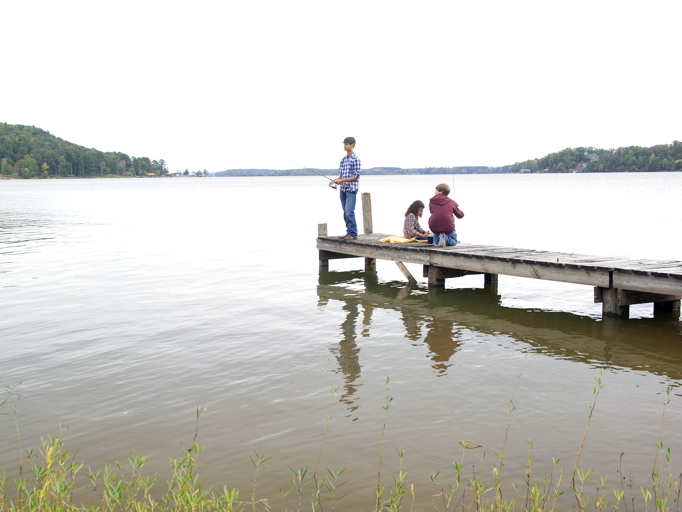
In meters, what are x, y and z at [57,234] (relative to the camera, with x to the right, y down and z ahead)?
(-11.96, -0.92, 23.83)

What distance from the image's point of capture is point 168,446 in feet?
16.0

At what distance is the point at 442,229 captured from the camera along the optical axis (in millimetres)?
11564

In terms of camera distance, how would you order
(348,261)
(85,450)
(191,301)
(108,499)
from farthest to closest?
(348,261) → (191,301) → (85,450) → (108,499)

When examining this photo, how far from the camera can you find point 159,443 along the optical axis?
16.1 feet

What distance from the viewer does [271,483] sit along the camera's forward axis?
4308 mm

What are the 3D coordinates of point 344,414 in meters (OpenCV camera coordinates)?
(0.04, 1.54, 5.51)

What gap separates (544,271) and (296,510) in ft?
21.9

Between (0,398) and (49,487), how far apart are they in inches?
103

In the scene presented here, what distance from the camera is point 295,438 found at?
4.98 metres

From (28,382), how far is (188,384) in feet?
6.04

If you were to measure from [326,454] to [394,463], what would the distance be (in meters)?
0.57

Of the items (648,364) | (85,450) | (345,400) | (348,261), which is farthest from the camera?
(348,261)

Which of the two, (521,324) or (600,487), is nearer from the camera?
(600,487)

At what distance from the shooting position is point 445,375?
6.58m

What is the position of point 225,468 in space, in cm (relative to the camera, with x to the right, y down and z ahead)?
(-92, 169, 450)

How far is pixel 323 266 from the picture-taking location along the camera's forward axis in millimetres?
15137

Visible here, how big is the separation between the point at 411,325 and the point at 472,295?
2887 millimetres

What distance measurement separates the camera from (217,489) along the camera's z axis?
4211 mm

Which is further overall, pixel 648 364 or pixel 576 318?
pixel 576 318

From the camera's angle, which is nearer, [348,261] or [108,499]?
[108,499]

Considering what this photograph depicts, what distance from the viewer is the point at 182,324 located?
29.8 feet

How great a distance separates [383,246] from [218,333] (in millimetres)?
5126
